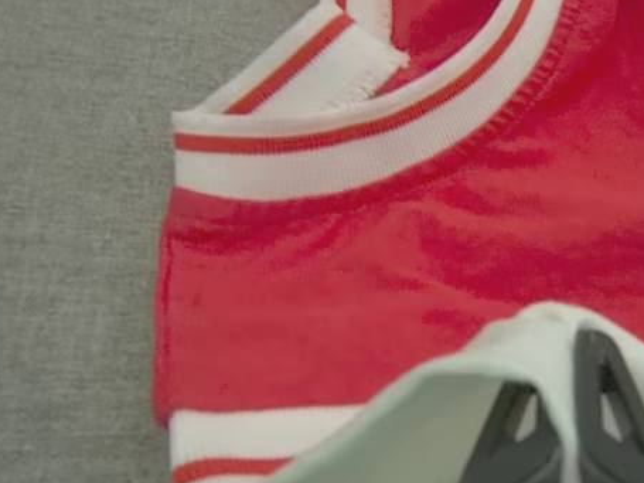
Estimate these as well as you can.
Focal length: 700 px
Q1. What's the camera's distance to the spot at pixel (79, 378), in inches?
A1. 5.6

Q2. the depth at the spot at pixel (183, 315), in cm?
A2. 14.4

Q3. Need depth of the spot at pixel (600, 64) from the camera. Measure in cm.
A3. 18.7

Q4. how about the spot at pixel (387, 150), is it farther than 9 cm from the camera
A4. yes

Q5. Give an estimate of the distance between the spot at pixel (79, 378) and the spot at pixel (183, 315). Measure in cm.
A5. 2.1

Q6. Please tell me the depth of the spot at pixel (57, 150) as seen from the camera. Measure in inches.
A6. 7.1

